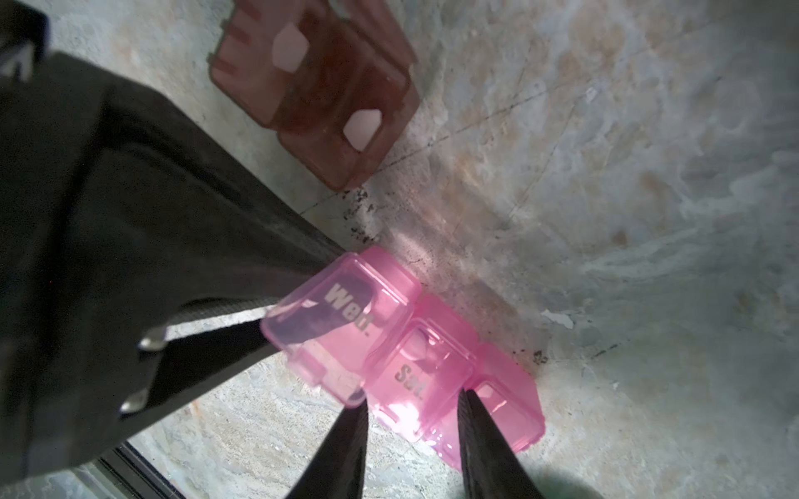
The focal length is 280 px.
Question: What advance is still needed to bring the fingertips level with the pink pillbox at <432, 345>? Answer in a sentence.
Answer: The along-axis distance from the fingertips to the pink pillbox at <432, 345> works out to 7 millimeters.

